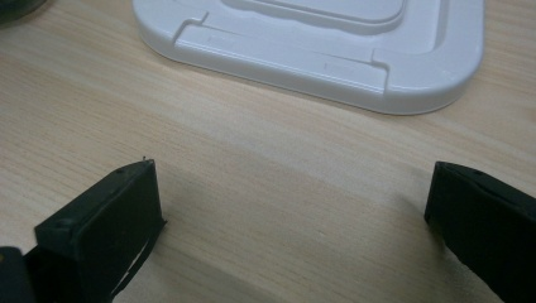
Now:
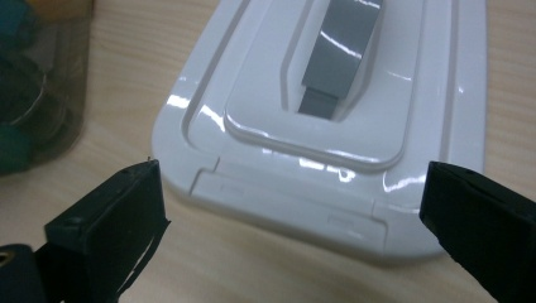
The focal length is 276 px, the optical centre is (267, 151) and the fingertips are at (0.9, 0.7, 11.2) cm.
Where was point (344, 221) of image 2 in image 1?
[341, 68]
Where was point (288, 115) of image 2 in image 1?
out of view
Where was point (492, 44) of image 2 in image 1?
out of view
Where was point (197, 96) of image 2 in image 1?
out of view
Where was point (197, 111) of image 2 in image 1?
out of view
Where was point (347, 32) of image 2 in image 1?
out of view
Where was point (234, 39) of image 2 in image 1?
out of view
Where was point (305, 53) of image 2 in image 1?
out of view
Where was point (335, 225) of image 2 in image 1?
[332, 71]
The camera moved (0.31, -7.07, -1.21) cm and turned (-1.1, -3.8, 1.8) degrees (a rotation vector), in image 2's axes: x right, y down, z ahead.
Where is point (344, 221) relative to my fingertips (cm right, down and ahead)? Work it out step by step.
In image 1: (341, 68)
Lens distortion: small
Corrected for the turn = (341, 68) rotated by (1.1, 3.8, -1.8) degrees = (359, 58)
Shift in y = 58 - 221 = -163 px
Pixels from centre = 58 - 151 = -93 px
Depth = (focal length * move down - pixels from centre * move ahead) / shift = (276 * (-7.07) - (-93) * (-1.21)) / (-163) = (-1951.32 - 112.53) / (-163) = -2063.85 / (-163) = 12.7 cm
Right of the camera = (x - centre x) * depth / focal length = (344 - 267) * 12.7 / 276 = 3.5 cm
Down from the camera = (y - centre y) * depth / focal length = (221 - 151) * 12.7 / 276 = 3.2 cm
Offset = (right, down, depth) - fingertips = (3.5, 3.2, 12.7) - (0.9, 0.7, 11.2) = (2.6, 2.5, 1.5) cm
Would the fingertips close on that exact spot? no
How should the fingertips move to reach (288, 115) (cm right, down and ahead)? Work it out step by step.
In image 1: out of view, so can't triangulate
Depth ≈ 15.0 cm
Right of the camera = (x - centre x) * depth / focal length = (288 - 267) * 15.0 / 276 = 1.1 cm
Down from the camera = (y - centre y) * depth / focal length = (115 - 151) * 15.0 / 276 = -2.0 cm
Offset = (right, down, depth) - fingertips = (1.1, -2.0, 15.0) - (0.9, 0.7, 11.2) = (0.2, -2.7, 3.8) cm
Would the fingertips close on that exact spot? no
